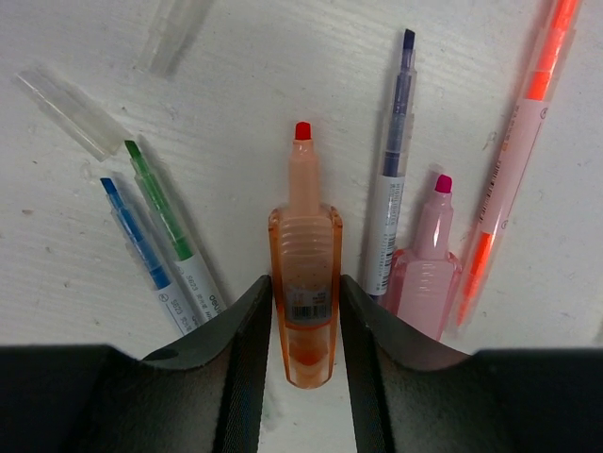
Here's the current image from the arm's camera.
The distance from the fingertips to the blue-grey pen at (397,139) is 2.5 in.
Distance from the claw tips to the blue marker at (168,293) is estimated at 2.1 in.
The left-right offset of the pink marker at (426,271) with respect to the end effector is 1.8 in right.
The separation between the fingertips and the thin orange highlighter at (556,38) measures 4.6 in.
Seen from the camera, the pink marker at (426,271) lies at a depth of 5.6 in.
